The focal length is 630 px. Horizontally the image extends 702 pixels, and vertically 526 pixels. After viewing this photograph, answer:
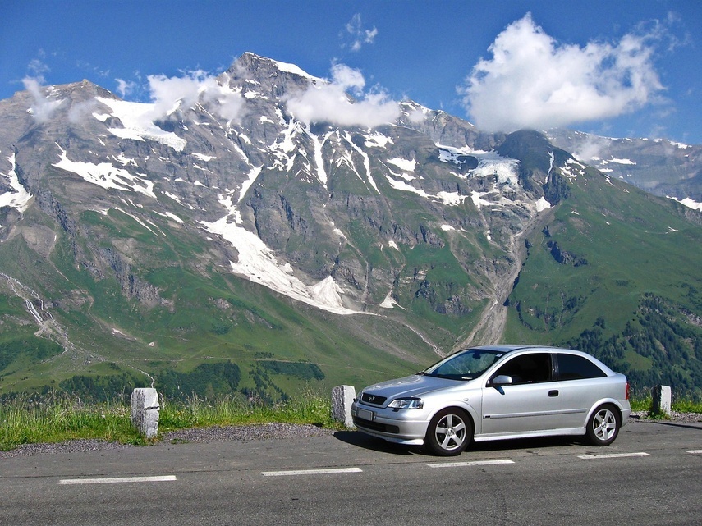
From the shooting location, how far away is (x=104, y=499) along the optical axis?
9398mm

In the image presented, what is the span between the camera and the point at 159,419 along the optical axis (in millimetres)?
15547

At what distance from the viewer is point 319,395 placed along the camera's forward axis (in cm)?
1934

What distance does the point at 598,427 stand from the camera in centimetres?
1407

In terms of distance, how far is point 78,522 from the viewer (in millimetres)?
8375

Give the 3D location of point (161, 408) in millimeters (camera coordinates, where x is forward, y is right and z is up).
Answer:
(16406, -4960, -3801)

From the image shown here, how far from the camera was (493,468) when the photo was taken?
11672mm

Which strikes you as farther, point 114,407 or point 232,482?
point 114,407

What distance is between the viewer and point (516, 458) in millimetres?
12539

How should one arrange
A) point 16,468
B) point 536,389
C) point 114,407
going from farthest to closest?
point 114,407, point 536,389, point 16,468

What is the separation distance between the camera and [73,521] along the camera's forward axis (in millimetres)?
8398

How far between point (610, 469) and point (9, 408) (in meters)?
13.9

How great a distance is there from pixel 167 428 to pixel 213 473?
4738 mm

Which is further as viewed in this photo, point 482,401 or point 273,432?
point 273,432

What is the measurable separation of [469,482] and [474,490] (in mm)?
431

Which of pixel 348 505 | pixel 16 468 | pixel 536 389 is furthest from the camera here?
pixel 536 389

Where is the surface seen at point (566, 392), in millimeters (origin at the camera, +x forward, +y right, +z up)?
(13742, 4730, -2842)

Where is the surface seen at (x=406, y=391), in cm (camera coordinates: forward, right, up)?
(1302, 114, -268)

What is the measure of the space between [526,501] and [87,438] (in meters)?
9.88

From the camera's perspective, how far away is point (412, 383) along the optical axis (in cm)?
1371

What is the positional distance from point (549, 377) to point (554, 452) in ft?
5.21

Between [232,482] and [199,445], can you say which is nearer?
[232,482]

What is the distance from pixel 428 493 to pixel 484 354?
490 centimetres
